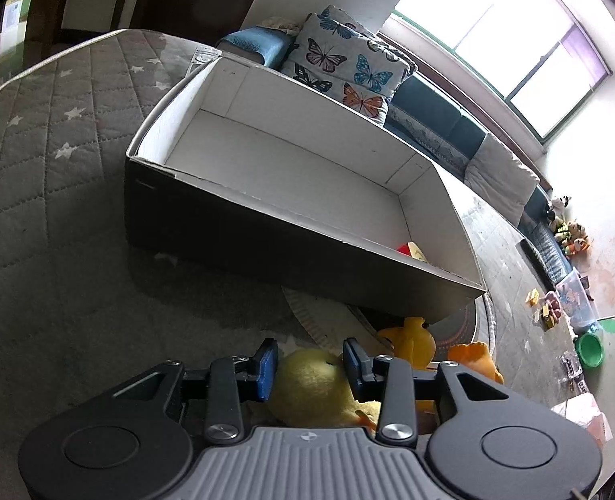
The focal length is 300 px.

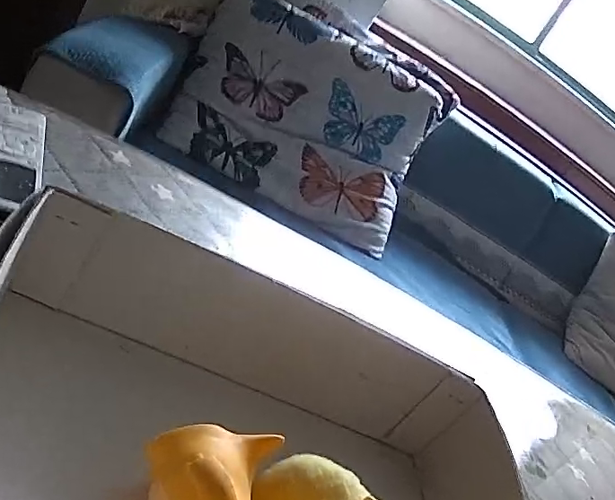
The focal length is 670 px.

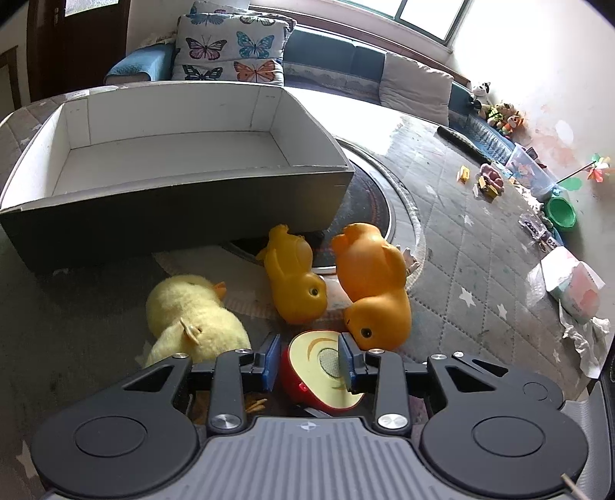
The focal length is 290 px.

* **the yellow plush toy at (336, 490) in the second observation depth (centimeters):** 26.7
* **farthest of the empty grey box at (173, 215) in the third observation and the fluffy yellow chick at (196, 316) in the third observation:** empty grey box
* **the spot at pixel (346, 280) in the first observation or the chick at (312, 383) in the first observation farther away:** spot at pixel (346, 280) in the first observation
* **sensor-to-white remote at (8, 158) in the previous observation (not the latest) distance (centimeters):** 42.0
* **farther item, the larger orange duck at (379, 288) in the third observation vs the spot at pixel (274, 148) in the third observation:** spot at pixel (274, 148) in the third observation
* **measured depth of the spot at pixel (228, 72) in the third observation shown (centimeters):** 115.8
